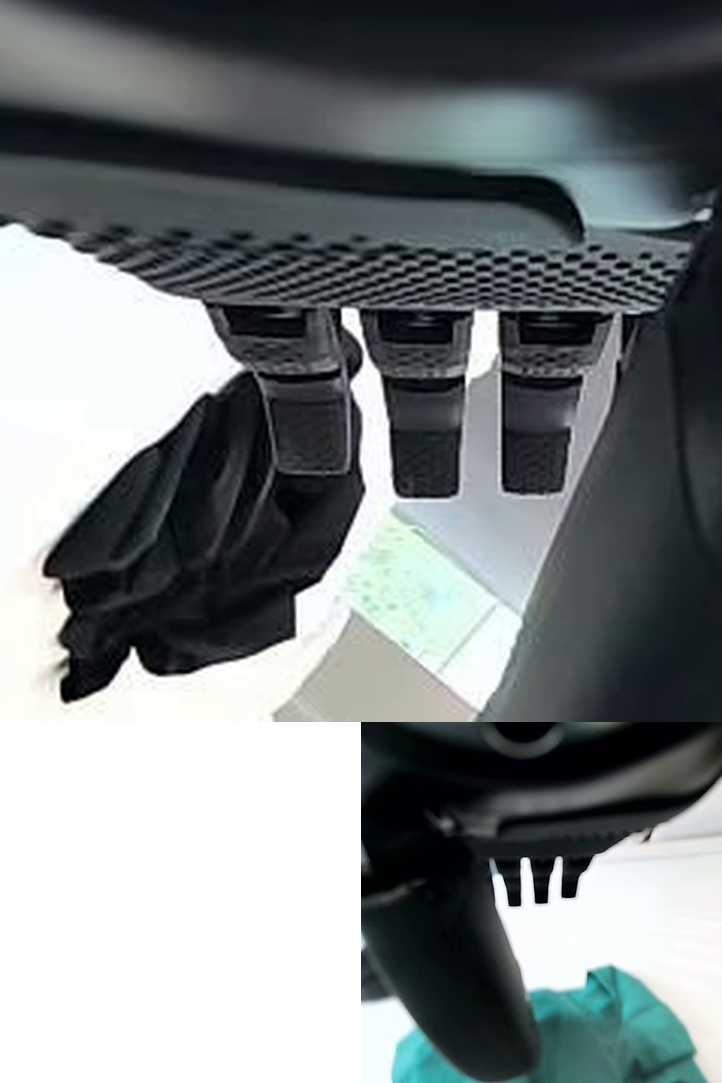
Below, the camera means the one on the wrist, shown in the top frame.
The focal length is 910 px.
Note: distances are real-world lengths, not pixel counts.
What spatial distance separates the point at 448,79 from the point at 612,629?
0.04 meters

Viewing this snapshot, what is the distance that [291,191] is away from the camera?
6.9cm

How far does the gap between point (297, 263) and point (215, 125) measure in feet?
0.08

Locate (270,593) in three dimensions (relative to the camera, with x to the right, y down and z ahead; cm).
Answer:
(-6.8, 17.7, 70.0)

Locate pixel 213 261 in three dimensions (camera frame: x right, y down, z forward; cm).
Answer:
(-1.3, -0.9, 8.8)

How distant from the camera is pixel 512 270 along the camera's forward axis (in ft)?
0.28

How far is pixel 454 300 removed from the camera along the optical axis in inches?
3.82

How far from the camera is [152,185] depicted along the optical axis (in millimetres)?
71

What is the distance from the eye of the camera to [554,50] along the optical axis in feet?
0.17

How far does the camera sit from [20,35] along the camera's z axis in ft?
0.20

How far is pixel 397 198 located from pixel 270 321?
0.06 meters

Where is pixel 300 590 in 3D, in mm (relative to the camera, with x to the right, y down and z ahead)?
(-47, 181, 722)

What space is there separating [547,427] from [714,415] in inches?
4.89

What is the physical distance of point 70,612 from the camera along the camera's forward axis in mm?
702

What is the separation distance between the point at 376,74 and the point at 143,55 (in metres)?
0.01

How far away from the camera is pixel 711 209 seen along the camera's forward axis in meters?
0.07

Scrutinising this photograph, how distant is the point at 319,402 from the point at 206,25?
118 millimetres

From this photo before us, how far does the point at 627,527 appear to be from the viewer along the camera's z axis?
5.8cm
